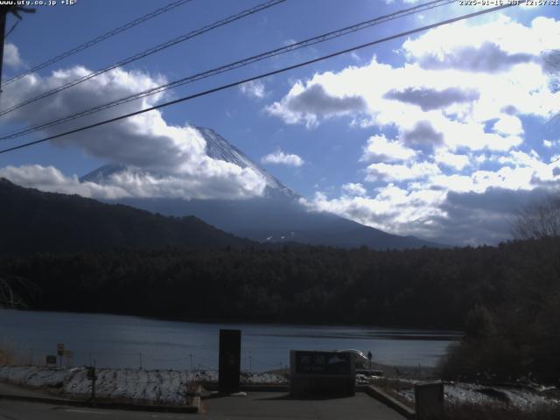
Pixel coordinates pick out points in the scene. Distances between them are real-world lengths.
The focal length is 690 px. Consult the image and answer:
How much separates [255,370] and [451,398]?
29248mm

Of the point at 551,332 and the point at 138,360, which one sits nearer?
the point at 551,332

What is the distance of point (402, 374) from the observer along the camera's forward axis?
45562 mm

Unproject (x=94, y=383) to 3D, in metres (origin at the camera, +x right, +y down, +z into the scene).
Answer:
(-4.93, 4.60, 18.41)

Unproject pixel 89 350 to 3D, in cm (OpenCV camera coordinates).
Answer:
(-1603, 1183, 5853)

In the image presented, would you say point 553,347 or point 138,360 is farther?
point 138,360

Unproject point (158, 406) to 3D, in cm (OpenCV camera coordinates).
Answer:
(-311, 504, 1781)

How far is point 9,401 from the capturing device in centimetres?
1877

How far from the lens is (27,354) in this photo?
3875cm

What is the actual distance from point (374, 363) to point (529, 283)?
50.3 feet

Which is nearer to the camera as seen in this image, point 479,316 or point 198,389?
point 198,389

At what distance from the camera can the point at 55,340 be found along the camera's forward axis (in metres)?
67.1

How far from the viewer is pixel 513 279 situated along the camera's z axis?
168 ft

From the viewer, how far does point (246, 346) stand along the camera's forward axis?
6844 centimetres

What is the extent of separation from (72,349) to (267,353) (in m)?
16.7

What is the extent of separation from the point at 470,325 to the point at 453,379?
611 cm

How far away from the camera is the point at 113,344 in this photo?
64375 millimetres

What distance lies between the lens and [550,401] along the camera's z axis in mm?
16547

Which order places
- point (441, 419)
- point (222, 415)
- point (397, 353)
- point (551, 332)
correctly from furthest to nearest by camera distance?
point (397, 353)
point (551, 332)
point (222, 415)
point (441, 419)

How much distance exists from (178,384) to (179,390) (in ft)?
5.56

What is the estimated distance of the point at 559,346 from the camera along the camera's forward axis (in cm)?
3312

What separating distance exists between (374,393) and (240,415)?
6.11m

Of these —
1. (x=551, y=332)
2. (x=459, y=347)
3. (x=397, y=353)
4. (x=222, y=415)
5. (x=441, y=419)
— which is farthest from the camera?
(x=397, y=353)
